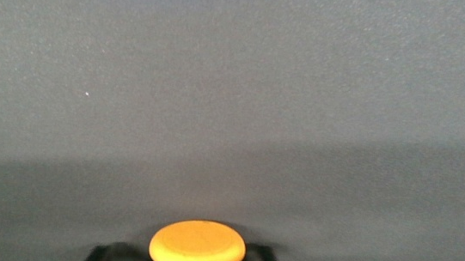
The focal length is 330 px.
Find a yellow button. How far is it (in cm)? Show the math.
Pixel: (197, 251)
Opposite edges: (149, 251), (244, 251)
Size in pixels = 244 - 149 = 95 px
Physical size ≈ 3.8 cm
Depth = focal length × physical size / size in pixels = 330 × 3.8 / 95 = 13.2 cm
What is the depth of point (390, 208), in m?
0.15
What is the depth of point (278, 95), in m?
0.14
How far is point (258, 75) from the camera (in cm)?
14.5
